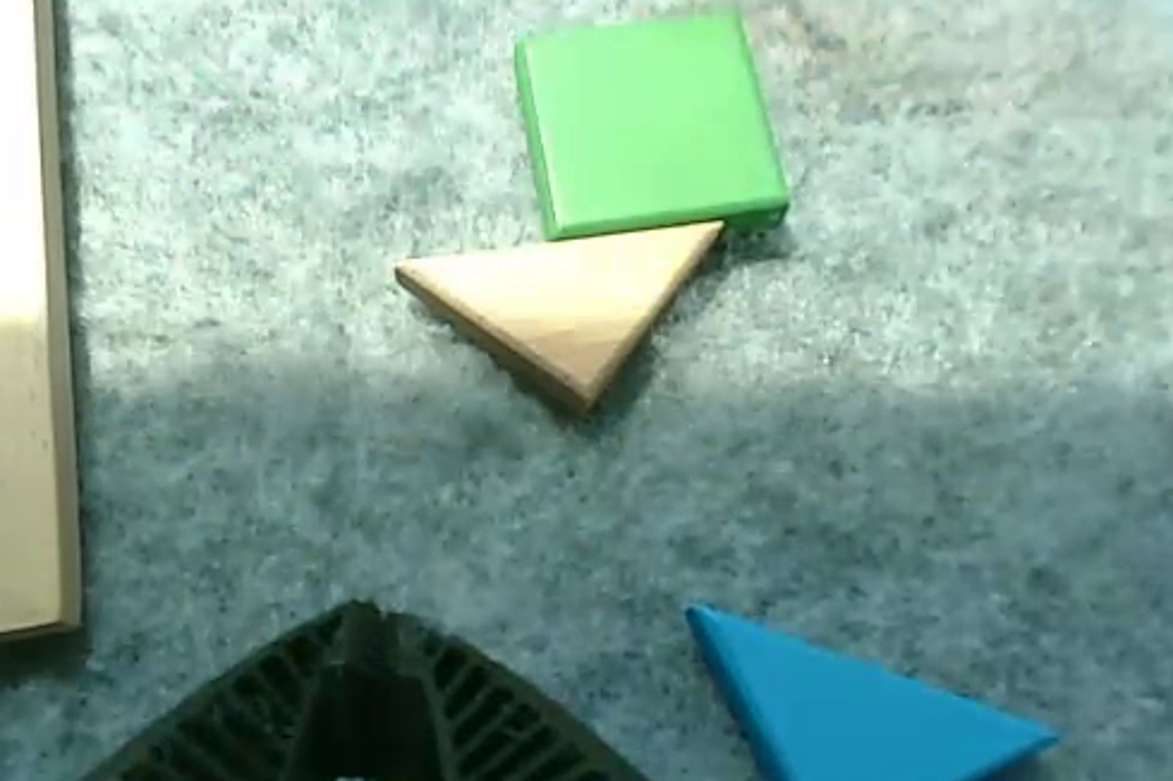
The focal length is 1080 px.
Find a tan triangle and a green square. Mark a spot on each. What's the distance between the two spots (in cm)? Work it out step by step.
Tan triangle: pixel (561, 310), depth: about 15.4 cm
Green square: pixel (647, 113), depth: about 16.2 cm
Difference across the image: about 3.3 cm
Depth difference = 16.2 - 15.4 = 0.8 cm
Total distance = sqrt(difference across the image^2 + depth difference^2) = sqrt(3.3^2 + 0.8^2) = 3.4 cm
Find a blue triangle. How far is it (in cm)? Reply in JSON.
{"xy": [860, 743], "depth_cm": 13.8}
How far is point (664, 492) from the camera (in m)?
0.155
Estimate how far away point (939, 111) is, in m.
0.172
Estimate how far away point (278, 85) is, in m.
0.177
